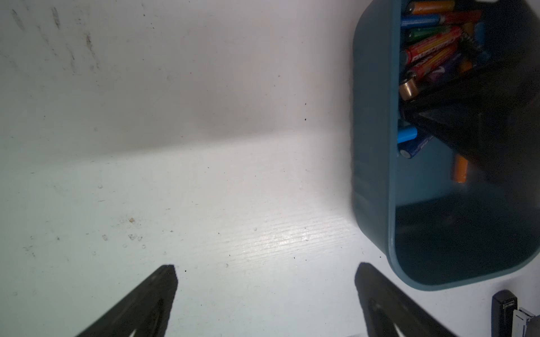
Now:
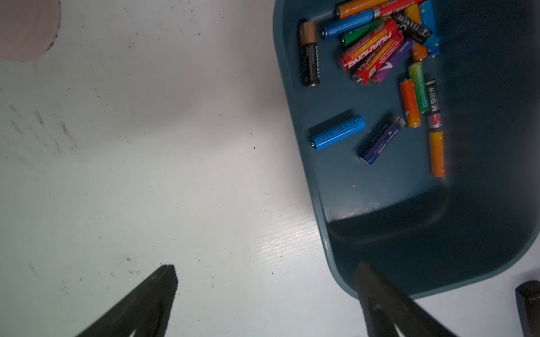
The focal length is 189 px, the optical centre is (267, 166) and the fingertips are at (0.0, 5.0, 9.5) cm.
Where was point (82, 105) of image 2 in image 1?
[120, 19]
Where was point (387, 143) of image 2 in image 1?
[429, 140]
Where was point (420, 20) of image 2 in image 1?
[474, 37]
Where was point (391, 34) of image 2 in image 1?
[453, 41]
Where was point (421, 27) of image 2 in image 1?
[475, 42]
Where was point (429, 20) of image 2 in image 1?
[480, 39]
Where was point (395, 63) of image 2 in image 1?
[447, 69]
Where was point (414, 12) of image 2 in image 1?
[469, 28]
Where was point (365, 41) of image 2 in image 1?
[432, 40]
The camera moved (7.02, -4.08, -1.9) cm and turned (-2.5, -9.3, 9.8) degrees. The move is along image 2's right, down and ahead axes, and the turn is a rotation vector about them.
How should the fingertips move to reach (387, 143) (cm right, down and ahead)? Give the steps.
In image 1: (429, 140)
Lens distortion: small
Corrected for the turn = (429, 140) rotated by (2.5, 9.3, -9.8) degrees = (484, 91)
Shift in x = 484 - 387 = 97 px
Pixels from centre = 484 - 267 = 217 px
Depth = (focal length · move right - pixels from centre · move ahead) / shift = (189 · 7.02 - 217 · (-1.9)) / 97 = (1326.78 - (-412.3)) / 97 = 1739.08 / 97 = 17.9 cm
Right of the camera = (x - centre x) · depth / focal length = (387 - 267) · 17.9 / 189 = 11.4 cm
Down from the camera = (y - centre y) · depth / focal length = (143 - 166) · 17.9 / 189 = -2.2 cm
Offset = (right, down, depth) - fingertips = (11.4, -2.2, 17.9) - (0.0, 5.0, 9.5) = (11.4, -7.2, 8.4) cm
Would the fingertips close on that exact spot? no
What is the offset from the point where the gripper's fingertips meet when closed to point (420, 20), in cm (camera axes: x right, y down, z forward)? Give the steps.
In image 1: (474, 37)
Lens distortion: small
Corrected for the turn = (474, 37) rotated by (2.5, 9.3, -9.8) degrees = (533, -53)
Shift in x = 533 - 420 = 113 px
Pixels from centre = 533 - 267 = 266 px
Depth = (focal length · move right - pixels from centre · move ahead) / shift = (189 · 7.02 - 266 · (-1.9)) / 113 = (1326.78 - (-505.4)) / 113 = 1832.18 / 113 = 16.2 cm
Right of the camera ≈ 13.1 cm
Down from the camera ≈ -11.7 cm
Offset = (right, down, depth) - fingertips = (13.1, -11.7, 16.2) - (0.0, 5.0, 9.5) = (13.1, -16.7, 6.7) cm
Would the fingertips close on that exact spot? no
